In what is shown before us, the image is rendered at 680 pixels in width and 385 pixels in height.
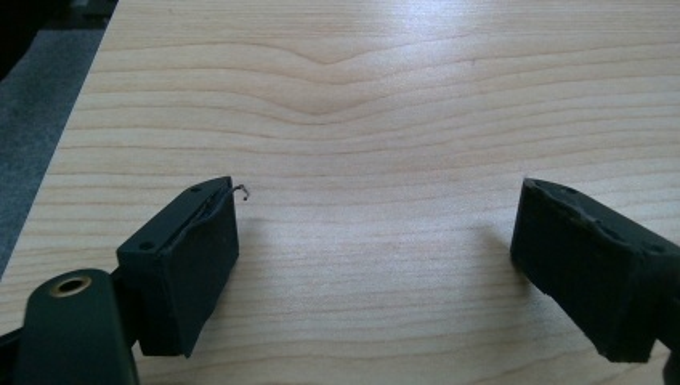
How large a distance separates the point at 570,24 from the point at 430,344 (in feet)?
0.469

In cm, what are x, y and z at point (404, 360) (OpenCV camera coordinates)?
(1.7, 4.3, 8.9)

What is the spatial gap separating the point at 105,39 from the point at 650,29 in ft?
0.741

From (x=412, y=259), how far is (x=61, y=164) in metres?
0.119

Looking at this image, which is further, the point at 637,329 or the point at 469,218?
the point at 469,218

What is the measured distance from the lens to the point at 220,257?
0.079m

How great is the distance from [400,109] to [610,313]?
0.086 meters

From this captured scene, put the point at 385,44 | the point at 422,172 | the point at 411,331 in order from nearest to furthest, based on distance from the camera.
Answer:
the point at 411,331 → the point at 422,172 → the point at 385,44

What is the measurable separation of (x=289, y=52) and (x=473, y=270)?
105 mm

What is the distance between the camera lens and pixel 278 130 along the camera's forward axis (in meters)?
0.121

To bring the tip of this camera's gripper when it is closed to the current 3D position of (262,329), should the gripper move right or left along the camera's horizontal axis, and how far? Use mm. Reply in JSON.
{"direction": "left", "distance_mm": 31}

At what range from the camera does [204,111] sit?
4.94 inches

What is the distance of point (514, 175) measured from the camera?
0.371 ft

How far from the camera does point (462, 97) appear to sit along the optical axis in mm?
128

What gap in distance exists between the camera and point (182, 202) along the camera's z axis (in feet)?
0.247

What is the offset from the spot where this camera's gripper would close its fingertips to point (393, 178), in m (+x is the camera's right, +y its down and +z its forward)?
(0.007, -0.011, 0.000)

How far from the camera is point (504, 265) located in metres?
0.100

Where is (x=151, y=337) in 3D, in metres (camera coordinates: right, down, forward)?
(-0.035, 0.027, 0.064)

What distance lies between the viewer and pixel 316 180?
0.113 metres

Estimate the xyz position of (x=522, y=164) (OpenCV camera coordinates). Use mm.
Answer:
(61, -9, 115)

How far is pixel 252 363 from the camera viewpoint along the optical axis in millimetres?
89

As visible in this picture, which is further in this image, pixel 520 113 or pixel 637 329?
pixel 520 113

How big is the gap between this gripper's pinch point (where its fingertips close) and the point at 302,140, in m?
0.034

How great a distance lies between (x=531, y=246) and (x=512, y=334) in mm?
26

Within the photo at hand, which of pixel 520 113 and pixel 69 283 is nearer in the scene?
pixel 69 283

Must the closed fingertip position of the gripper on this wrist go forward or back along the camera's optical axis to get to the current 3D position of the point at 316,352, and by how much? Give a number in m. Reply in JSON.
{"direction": "back", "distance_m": 0.023}

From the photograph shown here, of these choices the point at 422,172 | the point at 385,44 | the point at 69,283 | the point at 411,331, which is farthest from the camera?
the point at 385,44
